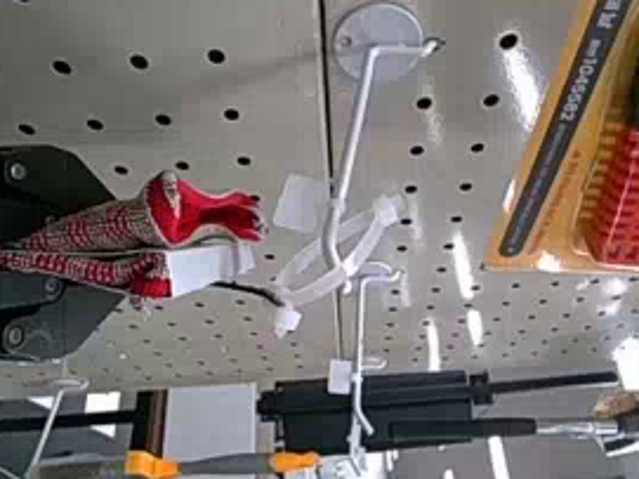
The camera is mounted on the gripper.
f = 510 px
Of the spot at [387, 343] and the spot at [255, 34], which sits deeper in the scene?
the spot at [387, 343]
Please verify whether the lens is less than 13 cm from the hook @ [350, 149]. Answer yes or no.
no
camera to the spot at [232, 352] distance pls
44.5 cm
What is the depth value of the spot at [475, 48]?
19.9 cm
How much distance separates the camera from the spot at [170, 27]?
18.7 cm
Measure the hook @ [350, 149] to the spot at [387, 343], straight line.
31.1 cm
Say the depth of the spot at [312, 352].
45.5 cm
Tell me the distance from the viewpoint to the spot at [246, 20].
18.7 cm
